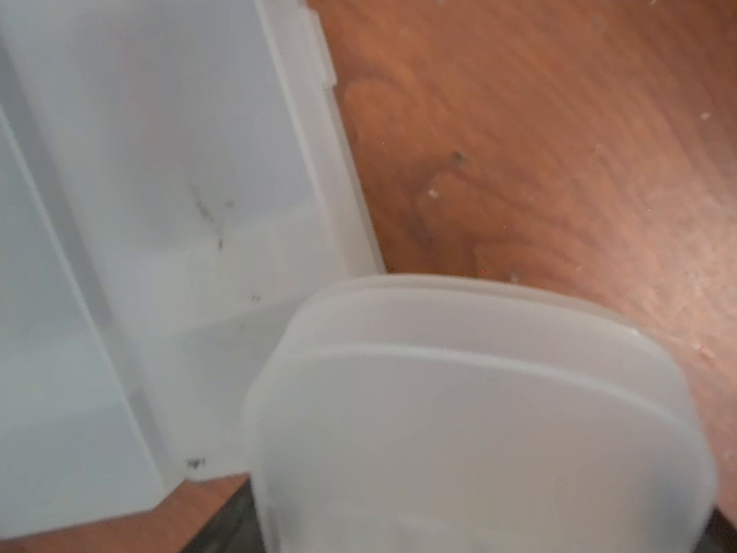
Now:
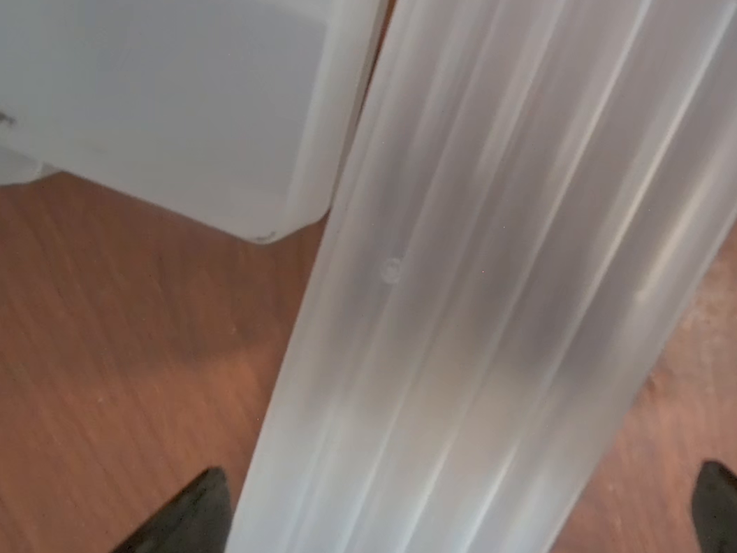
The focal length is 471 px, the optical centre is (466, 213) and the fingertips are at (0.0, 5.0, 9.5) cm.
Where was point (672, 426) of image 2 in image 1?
out of view
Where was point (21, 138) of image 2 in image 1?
[211, 468]
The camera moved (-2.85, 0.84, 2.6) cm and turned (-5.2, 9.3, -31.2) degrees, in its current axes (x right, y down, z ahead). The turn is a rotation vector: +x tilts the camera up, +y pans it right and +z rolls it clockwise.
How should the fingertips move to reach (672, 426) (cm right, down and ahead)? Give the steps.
Same point in image 1: out of view, so can't triangulate
Depth by eye ≈ 12.8 cm
Right of the camera ≈ 5.6 cm
Down from the camera ≈ 5.4 cm
Offset = (right, down, depth) - fingertips = (5.6, 5.4, 12.8) - (0.0, 5.0, 9.5) = (5.6, 0.4, 3.3) cm
If I closed now, would that point be between the fingertips? no
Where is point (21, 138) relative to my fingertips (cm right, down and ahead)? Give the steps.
Same point in image 1: (211, 468)
Lens distortion: small, but non-square pixels can throw off triangulation
Depth by eye ≈ 9.5 cm
Right of the camera = (x - centre x) × depth / focal length = (21 - 466) × 9.5 / 471 = -9.0 cm
Down from the camera = (y - centre y) × depth / focal length = (138 - 213) × 9.5 / 471 = -1.5 cm
Offset = (right, down, depth) - fingertips = (-9.0, -1.5, 9.5) - (0.0, 5.0, 9.5) = (-9.0, -6.5, 0.0) cm
If I closed now, would that point be between the fingertips? no
